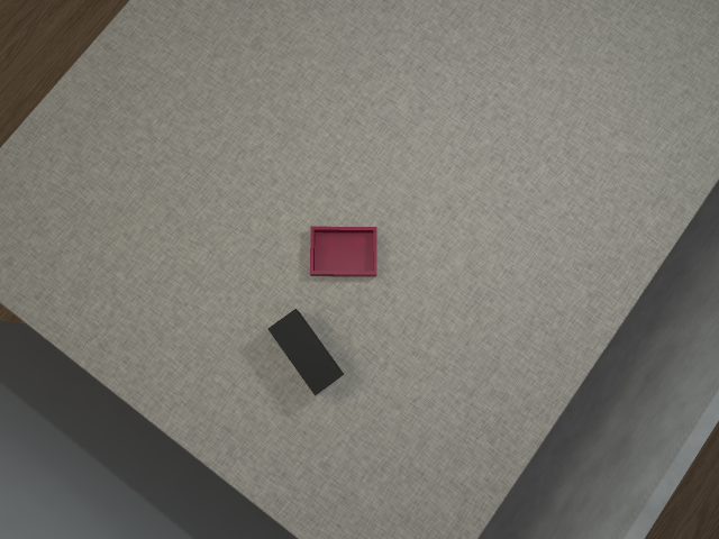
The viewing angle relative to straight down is 9 deg.
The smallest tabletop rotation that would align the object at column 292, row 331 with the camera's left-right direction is 54 deg.
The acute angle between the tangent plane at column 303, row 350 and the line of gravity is 90 deg.
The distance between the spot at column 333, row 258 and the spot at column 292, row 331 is 5.5 inches.
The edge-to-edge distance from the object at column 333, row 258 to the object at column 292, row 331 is 2.3 inches.
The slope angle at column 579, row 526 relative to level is 90 deg.
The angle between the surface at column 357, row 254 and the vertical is 90 deg.
